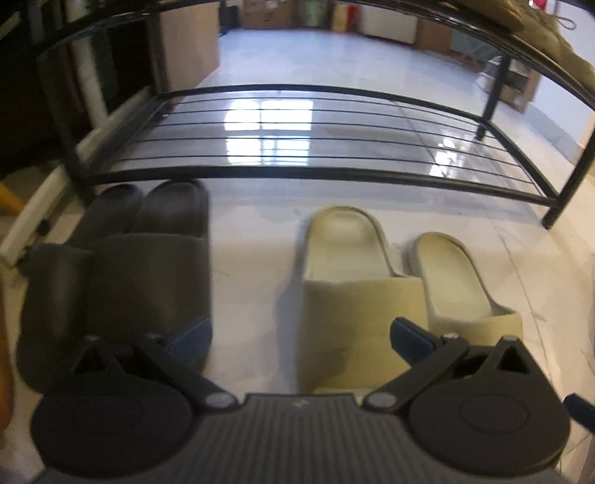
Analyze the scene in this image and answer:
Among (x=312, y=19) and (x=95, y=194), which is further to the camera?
(x=312, y=19)

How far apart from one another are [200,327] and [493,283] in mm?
314

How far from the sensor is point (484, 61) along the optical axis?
67.03 inches

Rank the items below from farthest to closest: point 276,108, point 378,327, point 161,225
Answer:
point 276,108
point 161,225
point 378,327

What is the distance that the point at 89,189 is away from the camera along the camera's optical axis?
0.292 metres

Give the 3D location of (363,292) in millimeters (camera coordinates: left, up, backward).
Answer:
(-46, -29, -190)

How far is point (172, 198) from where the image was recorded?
306 millimetres

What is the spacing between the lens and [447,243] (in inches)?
11.41

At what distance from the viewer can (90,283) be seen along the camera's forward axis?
18.8cm

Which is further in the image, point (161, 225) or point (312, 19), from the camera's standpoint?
point (312, 19)

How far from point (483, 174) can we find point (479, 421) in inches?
20.64

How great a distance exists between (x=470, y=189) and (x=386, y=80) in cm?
70.2

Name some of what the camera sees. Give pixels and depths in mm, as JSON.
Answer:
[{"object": "dark slippers", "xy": [123, 268], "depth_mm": 190}]

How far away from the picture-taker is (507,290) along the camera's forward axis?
0.262 m

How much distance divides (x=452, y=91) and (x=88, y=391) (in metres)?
1.278

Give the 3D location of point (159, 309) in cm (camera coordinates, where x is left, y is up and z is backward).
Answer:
(10.6, -4.4, -18.8)

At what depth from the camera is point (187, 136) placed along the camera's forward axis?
0.437 m

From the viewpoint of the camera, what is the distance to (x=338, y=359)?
177 mm
